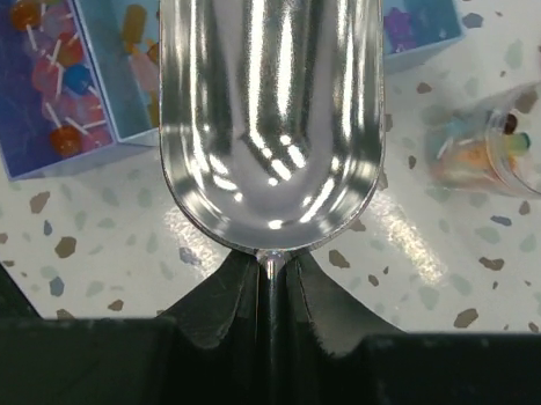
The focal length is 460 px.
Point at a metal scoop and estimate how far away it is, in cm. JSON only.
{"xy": [271, 46], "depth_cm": 11.1}
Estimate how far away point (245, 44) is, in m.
0.11
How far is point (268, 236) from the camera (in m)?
0.11
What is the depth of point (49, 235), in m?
0.35
